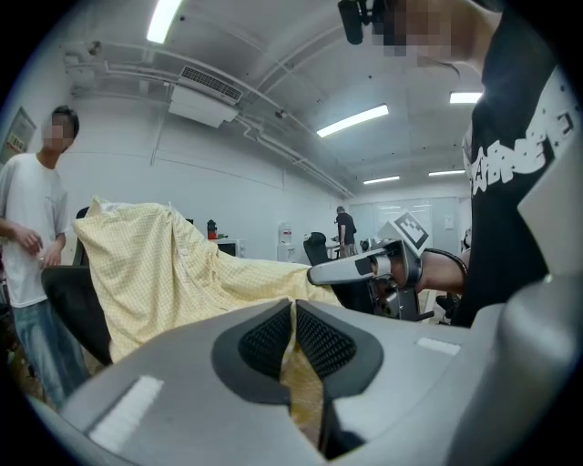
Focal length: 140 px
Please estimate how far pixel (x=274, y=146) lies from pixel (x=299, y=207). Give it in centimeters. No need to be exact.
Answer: 170
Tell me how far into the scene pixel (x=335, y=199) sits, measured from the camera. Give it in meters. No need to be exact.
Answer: 5.52
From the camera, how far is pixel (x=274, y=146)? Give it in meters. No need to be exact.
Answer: 2.47
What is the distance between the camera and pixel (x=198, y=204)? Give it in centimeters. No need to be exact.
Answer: 193
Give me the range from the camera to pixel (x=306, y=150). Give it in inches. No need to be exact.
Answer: 138
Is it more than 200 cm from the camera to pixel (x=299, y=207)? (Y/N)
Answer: Y
